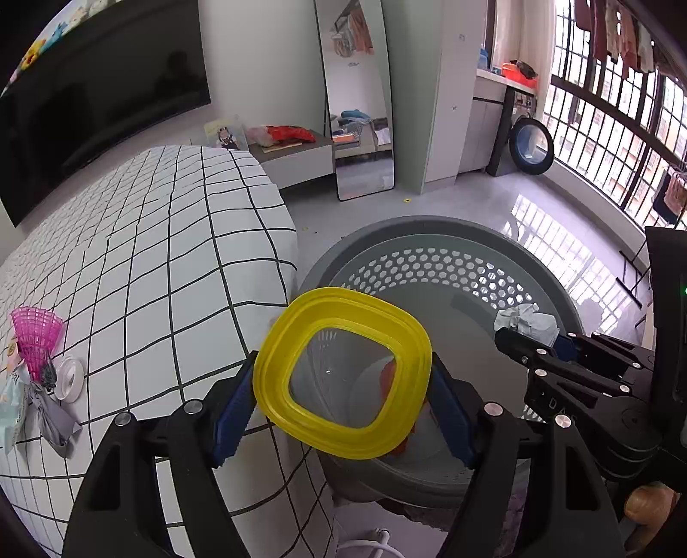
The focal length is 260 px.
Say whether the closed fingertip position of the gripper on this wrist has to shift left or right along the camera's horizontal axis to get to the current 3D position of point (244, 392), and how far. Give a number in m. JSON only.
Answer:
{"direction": "left", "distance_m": 0.037}

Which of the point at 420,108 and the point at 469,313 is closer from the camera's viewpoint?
the point at 469,313

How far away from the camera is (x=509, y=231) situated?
1405 millimetres

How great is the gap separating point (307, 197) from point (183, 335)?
156.1 centimetres

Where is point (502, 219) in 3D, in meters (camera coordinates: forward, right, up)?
(1.481, 1.055, 0.454)

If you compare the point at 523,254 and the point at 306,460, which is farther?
the point at 523,254

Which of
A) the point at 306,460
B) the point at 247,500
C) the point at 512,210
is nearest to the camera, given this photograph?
the point at 247,500

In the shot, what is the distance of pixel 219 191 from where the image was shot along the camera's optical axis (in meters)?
0.25

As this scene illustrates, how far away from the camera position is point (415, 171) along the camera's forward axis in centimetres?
153.4

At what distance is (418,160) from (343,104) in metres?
0.58

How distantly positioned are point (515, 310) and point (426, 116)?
149.5 cm

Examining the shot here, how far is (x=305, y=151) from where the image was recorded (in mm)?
1214

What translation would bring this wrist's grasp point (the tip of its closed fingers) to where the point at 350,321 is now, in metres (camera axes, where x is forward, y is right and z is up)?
(0.002, 0.004, 0.017)

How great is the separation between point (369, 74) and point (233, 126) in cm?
80.6

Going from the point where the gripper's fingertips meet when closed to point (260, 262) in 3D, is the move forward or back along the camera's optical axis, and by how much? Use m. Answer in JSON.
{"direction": "forward", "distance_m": 0.063}

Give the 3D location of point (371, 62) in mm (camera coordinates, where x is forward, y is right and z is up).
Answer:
(1074, 156, 1263)

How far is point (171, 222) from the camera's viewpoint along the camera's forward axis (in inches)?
8.86

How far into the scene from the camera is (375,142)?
142.7 cm

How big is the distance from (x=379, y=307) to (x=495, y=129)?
7.397ft

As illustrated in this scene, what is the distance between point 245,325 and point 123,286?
14.0 centimetres

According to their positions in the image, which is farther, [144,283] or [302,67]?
[302,67]

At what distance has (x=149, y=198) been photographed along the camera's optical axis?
27.1 cm

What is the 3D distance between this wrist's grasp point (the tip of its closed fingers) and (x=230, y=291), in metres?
0.09

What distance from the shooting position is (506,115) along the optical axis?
143.5cm

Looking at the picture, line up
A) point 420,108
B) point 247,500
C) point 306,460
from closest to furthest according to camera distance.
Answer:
point 247,500
point 306,460
point 420,108

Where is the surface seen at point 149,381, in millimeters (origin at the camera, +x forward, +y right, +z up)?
(124, -122, -59)

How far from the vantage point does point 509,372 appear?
0.859ft
